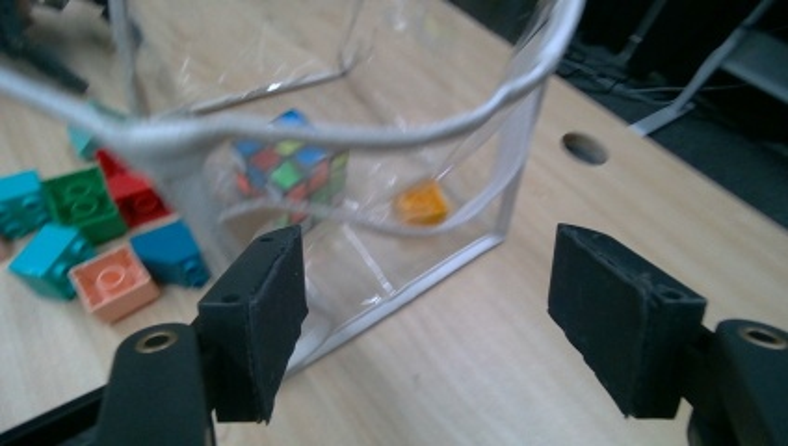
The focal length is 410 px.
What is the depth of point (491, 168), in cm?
36.4
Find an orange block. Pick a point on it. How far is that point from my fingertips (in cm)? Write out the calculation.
Where the fingertips would meet: pixel (425, 246), depth ≈ 11.2 cm
Orange block: pixel (116, 288), depth ≈ 22.6 cm
Forward = object depth - fingertip depth = 22.6 - 11.2 = 11.4 cm
Right of the fingertips ≈ -16.5 cm
Down from the fingertips ≈ 3.1 cm
Total distance = √(forward² + right² + down²) = √(11.4² + (-16.5)² + 3.1²) = 20.3 cm
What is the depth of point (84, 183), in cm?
26.3
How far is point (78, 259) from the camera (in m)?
0.234
